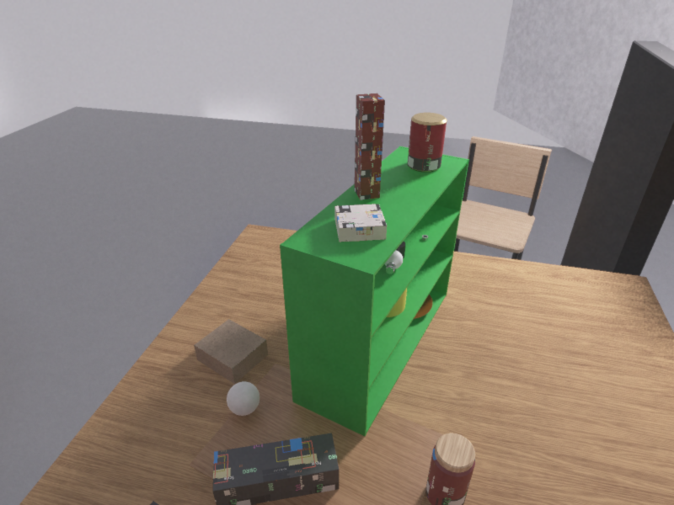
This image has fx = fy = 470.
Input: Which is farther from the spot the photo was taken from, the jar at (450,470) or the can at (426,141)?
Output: the can
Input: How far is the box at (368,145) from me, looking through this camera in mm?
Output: 847 mm
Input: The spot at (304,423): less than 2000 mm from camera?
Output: yes
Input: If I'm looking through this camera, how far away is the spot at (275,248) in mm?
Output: 1494 mm
